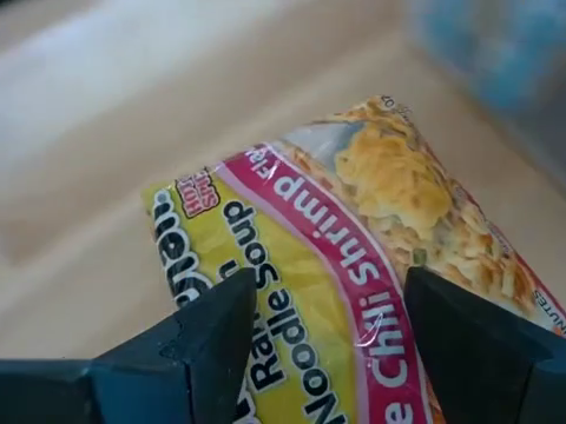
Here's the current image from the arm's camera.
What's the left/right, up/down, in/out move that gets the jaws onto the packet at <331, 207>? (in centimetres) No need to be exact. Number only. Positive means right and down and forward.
(0, -1, 2)
